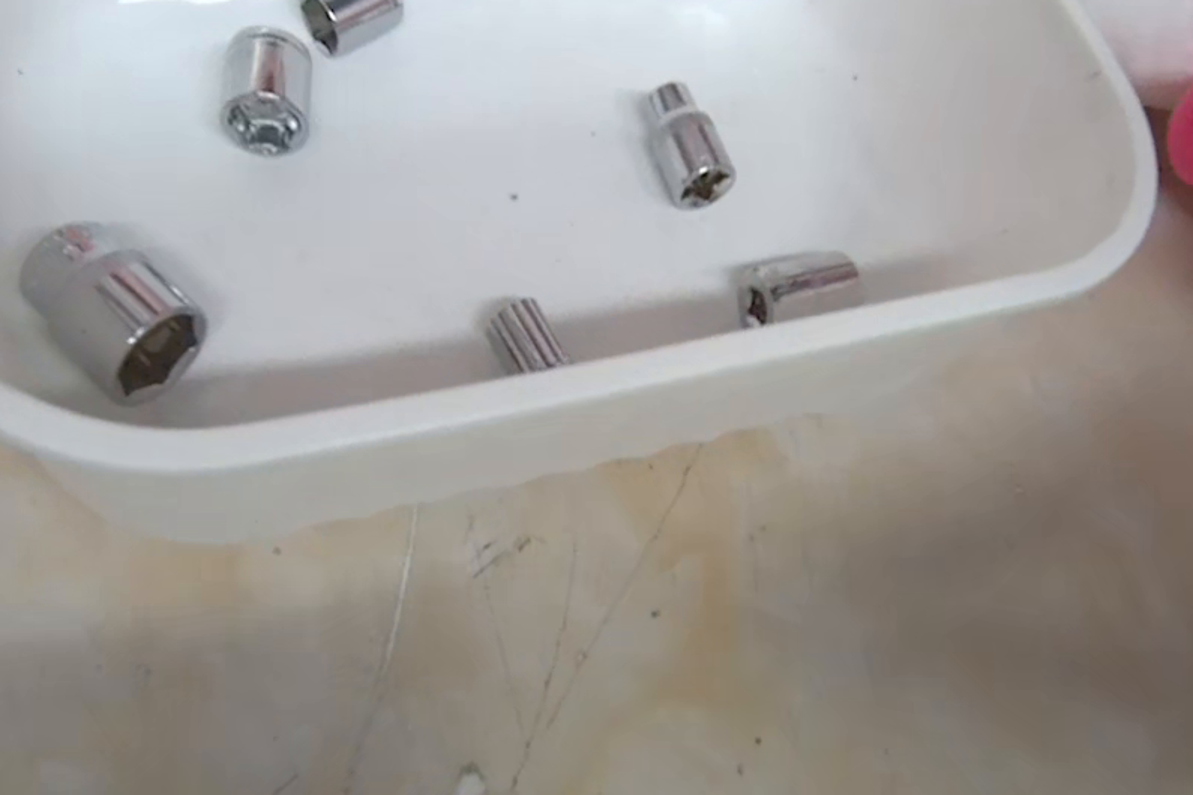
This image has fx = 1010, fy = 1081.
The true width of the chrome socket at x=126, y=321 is 0.023 m.
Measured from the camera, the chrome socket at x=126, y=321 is 0.193 m away.
